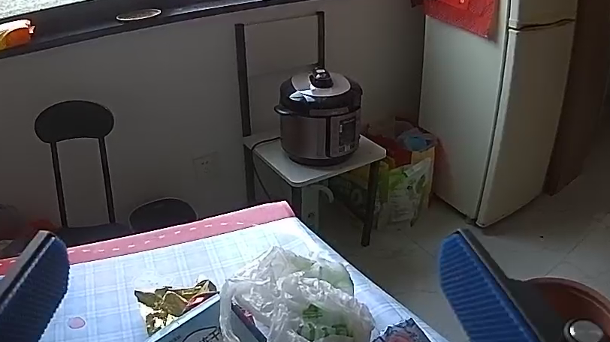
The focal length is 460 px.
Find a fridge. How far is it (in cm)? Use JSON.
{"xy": [498, 46], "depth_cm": 148.0}
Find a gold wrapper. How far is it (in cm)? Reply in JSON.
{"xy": [173, 294], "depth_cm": 61.3}
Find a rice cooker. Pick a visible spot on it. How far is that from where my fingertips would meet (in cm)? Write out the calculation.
Where the fingertips would meet: pixel (255, 229), depth ≈ 13.1 cm
Rice cooker: pixel (319, 115), depth ≈ 142.3 cm
Forward = object depth - fingertip depth = 142.3 - 13.1 = 129.2 cm
Right of the fingertips ≈ 19.7 cm
Down from the fingertips ≈ -1.4 cm
Distance = √(forward² + right² + down²) = √(129.2² + 19.7² + (-1.4)²) = 130.7 cm
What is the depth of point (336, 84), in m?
1.49
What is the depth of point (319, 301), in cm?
47.2
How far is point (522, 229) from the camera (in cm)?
171.2
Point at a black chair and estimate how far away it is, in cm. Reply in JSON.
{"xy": [76, 121], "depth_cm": 126.8}
